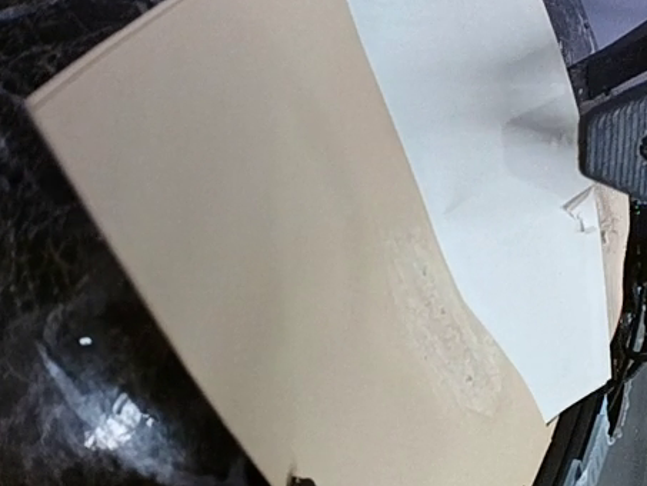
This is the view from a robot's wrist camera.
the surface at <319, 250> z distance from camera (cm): 10.6
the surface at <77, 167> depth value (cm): 7.1
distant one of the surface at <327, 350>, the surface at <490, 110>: surface at <490, 110>
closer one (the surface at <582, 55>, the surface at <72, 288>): surface at <72, 288>
